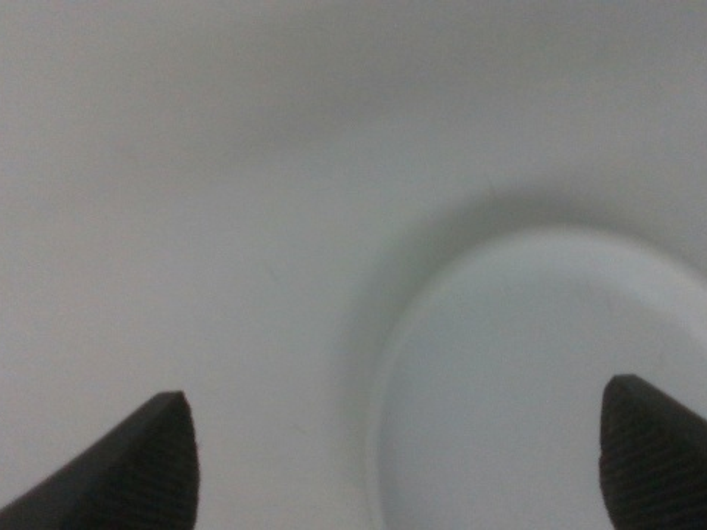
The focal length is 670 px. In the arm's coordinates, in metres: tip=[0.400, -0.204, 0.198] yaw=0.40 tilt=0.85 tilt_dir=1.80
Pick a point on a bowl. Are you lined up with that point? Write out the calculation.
Bowl: at (575, 398)
Spot straight below the gripper: (328, 522)
Offset right in the picture: about 0.108 m
Offset up in the picture: about 0.049 m
Picture right, in the arm's axes = (cos(yaw), sin(yaw)) = (cos(0.40), sin(0.40)) = (0.921, 0.389)
Picture up, in the arm's axes = (-sin(yaw), cos(yaw)) = (-0.389, 0.921)
Move = offset right * picture right + offset up * picture up = 0.108 * (0.921, 0.389) + 0.049 * (-0.389, 0.921) = (0.080, 0.087) m
Goal = tip + move = (0.400, -0.204) + (0.080, 0.087) = (0.480, -0.117) m
Length of the move = sqrt(0.080^2 + 0.087^2) = 0.118 m
Lined up (within 0.02 m)? 0.118 >= 0.02, so no
